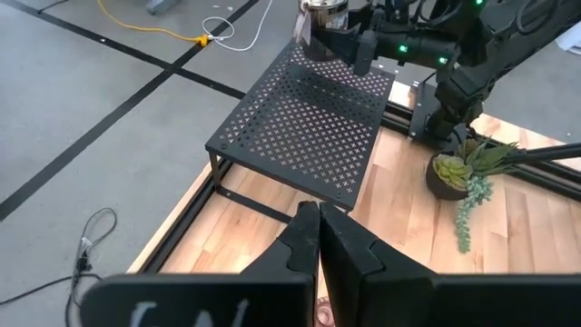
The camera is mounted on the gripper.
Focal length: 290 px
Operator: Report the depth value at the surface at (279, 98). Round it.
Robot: Somewhere near 0.48 meters.
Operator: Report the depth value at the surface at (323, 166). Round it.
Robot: Somewhere near 0.41 meters.
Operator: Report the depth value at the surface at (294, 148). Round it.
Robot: Somewhere near 0.42 meters.
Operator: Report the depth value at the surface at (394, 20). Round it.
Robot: Somewhere near 0.42 meters.
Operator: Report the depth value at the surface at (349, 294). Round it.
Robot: Somewhere near 0.07 meters.
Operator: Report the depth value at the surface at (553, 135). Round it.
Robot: Somewhere near 2.12 meters.
